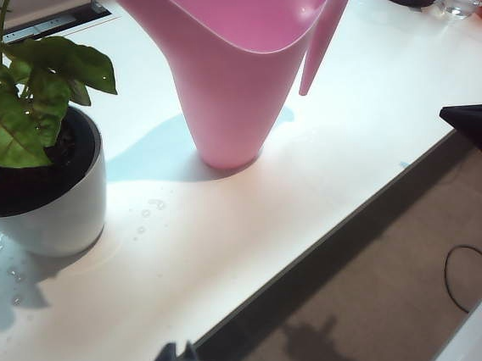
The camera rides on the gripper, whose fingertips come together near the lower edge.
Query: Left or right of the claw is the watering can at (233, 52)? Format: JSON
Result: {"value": "right"}
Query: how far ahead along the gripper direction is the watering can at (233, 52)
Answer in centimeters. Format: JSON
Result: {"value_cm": 27.4}
